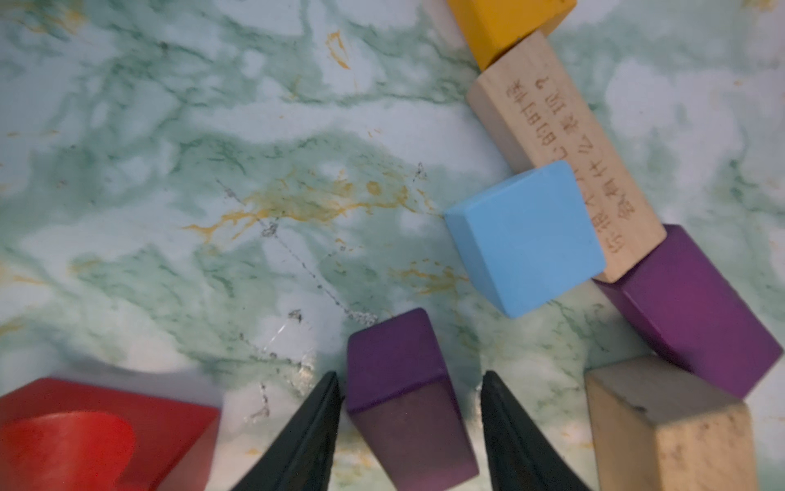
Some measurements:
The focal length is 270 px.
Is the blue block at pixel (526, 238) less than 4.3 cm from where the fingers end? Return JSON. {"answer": false}
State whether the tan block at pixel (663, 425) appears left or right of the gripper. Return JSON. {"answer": "right"}
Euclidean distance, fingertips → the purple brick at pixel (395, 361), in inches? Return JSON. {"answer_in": 0.6}
